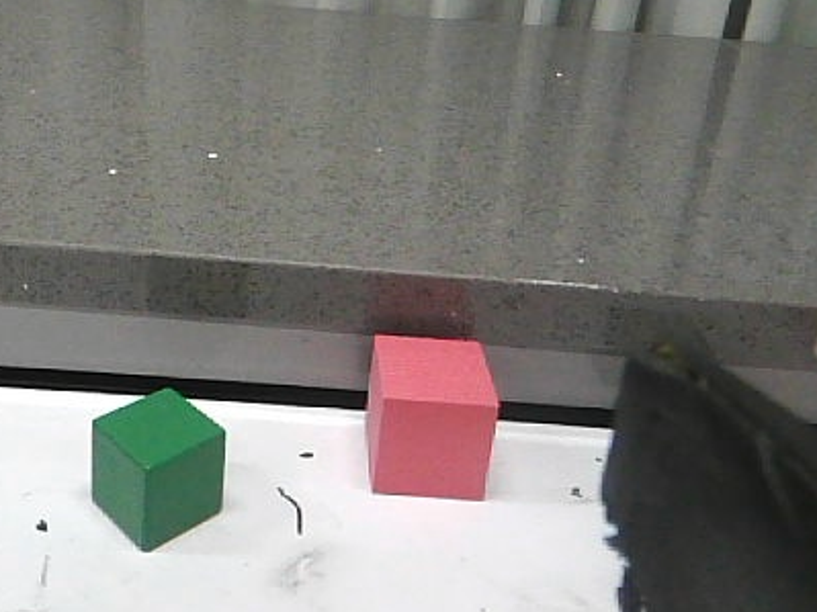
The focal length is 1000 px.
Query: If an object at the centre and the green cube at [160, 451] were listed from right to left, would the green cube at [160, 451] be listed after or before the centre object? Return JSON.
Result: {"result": "after"}
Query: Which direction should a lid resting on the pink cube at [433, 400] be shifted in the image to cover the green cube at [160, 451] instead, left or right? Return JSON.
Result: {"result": "left"}
